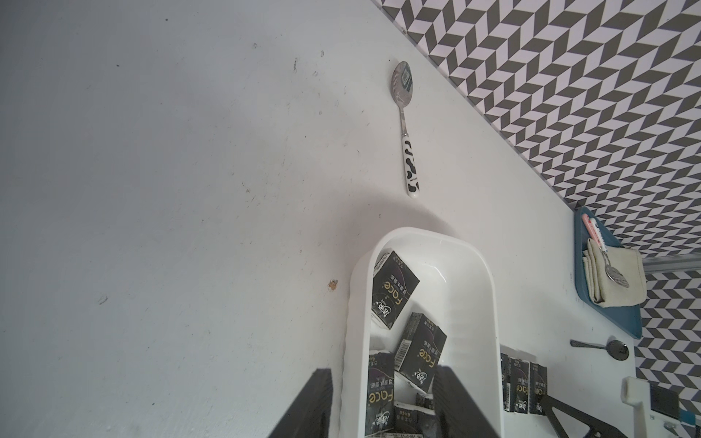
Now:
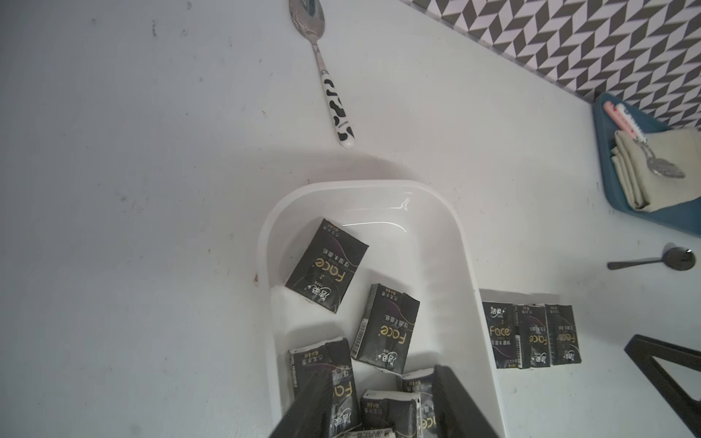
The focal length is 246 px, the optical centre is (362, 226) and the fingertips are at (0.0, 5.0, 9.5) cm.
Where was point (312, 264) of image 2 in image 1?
[382, 285]
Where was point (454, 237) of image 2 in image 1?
[486, 293]
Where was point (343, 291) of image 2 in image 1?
[398, 313]
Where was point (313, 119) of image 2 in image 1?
[389, 166]
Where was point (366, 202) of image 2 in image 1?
[428, 247]
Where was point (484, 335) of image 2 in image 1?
[497, 375]
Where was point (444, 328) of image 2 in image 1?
[459, 363]
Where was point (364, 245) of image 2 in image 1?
[417, 279]
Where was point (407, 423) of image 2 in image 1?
[432, 433]
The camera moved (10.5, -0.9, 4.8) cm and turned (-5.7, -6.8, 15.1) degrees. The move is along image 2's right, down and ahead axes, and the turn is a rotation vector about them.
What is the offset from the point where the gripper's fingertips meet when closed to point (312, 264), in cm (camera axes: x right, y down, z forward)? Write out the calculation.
Match in image 1: (382, 285)
Lens distortion: small
Corrected for the turn = (382, 285) rotated by (5.7, 6.8, -15.1) degrees = (423, 250)
Shift in x = 423 − 312 = 111 px
Pixels from centre = 423 − 362 = 61 px
Depth = (focal length × move right − pixels from centre × move ahead) / shift = (246 × 10.5 − 61 × 4.8) / 111 = (2583 − 292.8) / 111 = 2290.2 / 111 = 20.6 cm
Right of the camera ≈ -4.2 cm
Down from the camera ≈ 2.9 cm
Offset = (right, down, depth) − fingertips = (-4.2, 2.9, 20.6) − (0.0, 5.0, 9.5) = (-4.2, -2.1, 11.1) cm
Between the fingers? no
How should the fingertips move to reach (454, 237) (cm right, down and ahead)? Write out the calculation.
Match in image 1: (486, 293)
Lens distortion: small
Corrected for the turn = (486, 293) rotated by (5.7, 6.8, -15.1) degrees = (534, 231)
Shift in x = 534 − 454 = 80 px
Pixels from centre = 534 − 362 = 172 px
Depth = (focal length × move right − pixels from centre × move ahead) / shift = (246 × 10.5 − 172 × 4.8) / 80 = (2583 − 825.6) / 80 = 1757.4 / 80 = 22.0 cm
Right of the camera ≈ 8.2 cm
Down from the camera ≈ 0.8 cm
Offset = (right, down, depth) − fingertips = (8.2, 0.8, 22.0) − (0.0, 5.0, 9.5) = (8.2, -4.2, 12.5) cm
Between the fingers? no
